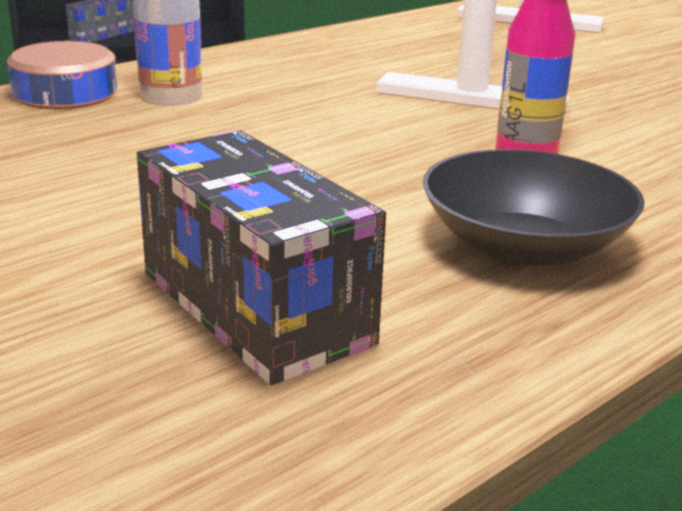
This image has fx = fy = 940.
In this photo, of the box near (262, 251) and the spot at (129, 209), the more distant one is the spot at (129, 209).
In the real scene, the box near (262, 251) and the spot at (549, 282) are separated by 19.3 centimetres, point to point.
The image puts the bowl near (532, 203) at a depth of 59.5 centimetres.
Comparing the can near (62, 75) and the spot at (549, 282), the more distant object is the can near (62, 75).
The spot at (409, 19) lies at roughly 106.4 centimetres from the camera.
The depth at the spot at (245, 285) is 41.9 centimetres.
